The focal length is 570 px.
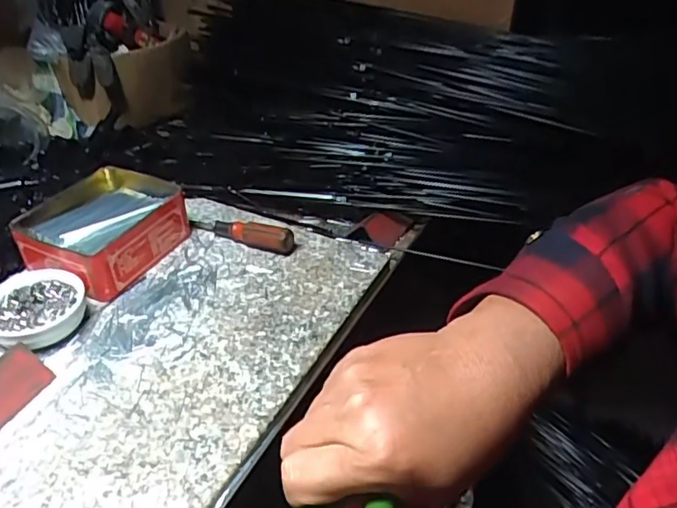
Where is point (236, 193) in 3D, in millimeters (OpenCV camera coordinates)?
(-109, -65, 603)

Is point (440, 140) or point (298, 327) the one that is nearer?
point (298, 327)

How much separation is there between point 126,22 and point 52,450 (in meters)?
0.547

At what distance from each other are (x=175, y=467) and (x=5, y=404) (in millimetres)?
130

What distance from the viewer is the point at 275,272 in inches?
19.94

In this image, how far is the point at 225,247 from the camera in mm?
534

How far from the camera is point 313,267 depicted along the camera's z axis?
512 mm

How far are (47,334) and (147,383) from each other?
0.087 m

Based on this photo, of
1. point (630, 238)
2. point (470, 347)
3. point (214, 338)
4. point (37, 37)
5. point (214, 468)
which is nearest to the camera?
point (470, 347)

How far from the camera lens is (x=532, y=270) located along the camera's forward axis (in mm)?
299

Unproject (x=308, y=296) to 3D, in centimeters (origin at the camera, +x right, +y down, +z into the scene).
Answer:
(-2.5, 3.6, 48.1)

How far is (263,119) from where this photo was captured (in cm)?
64.3

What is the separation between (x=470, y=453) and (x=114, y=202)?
0.440 meters

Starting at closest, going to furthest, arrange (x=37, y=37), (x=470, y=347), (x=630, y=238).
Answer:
(x=470, y=347)
(x=630, y=238)
(x=37, y=37)

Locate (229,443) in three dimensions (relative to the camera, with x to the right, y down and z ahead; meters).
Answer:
(-0.070, 0.122, 0.366)

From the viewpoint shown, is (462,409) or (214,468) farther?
(214,468)

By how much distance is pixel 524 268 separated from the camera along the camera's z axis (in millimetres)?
302

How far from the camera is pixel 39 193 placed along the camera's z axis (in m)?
0.566

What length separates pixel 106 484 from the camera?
34.3 centimetres

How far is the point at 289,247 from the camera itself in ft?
1.717

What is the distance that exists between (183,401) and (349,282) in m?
0.173

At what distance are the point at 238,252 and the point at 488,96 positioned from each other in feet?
0.998

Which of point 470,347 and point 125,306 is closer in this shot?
point 470,347
